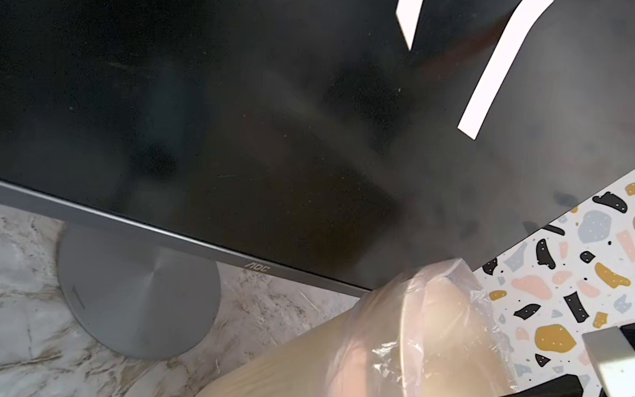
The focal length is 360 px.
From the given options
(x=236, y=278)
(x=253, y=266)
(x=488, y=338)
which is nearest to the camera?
(x=253, y=266)

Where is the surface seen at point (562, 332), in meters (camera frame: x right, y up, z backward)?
(0.482, -0.251, -0.700)

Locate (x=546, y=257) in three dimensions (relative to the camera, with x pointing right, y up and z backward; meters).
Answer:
(0.472, -0.119, -0.754)

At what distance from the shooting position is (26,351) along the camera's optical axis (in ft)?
0.983

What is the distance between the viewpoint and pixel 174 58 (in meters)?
0.158

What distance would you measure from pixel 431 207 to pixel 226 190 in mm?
176

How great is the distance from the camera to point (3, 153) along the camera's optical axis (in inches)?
6.41

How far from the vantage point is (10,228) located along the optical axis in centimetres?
34.1

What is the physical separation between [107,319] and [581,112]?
0.457m

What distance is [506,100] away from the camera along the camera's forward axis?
0.247 m

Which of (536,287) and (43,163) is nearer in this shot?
(43,163)

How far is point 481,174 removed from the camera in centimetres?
30.0

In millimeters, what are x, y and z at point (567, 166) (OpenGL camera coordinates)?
(229, 24, -346)

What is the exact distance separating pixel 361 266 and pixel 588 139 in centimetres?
21.8

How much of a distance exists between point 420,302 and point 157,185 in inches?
7.05

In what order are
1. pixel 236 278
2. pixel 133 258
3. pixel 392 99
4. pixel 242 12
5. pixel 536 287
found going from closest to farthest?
pixel 242 12, pixel 392 99, pixel 133 258, pixel 236 278, pixel 536 287

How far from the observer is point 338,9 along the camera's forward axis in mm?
165

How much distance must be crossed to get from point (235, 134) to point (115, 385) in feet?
0.987

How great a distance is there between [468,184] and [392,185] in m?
0.078

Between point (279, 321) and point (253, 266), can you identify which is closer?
point (253, 266)

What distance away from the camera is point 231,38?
0.523 feet

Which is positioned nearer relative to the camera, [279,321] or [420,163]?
[420,163]

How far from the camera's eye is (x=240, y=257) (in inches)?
10.90
